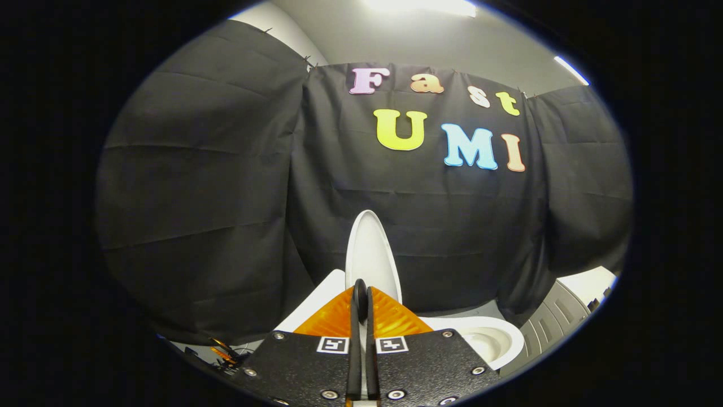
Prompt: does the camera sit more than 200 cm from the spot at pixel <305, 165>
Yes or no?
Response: No.

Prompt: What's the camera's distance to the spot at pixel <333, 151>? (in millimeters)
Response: 1043 mm, roughly.

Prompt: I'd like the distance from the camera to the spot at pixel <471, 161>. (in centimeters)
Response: 99.3 cm, roughly.

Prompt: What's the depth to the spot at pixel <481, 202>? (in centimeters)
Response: I'd estimate 99.6 cm.

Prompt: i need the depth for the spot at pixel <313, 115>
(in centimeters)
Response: About 100.8 cm from the camera.

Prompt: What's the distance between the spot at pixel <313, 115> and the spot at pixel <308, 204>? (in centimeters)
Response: Just about 66.0 cm.

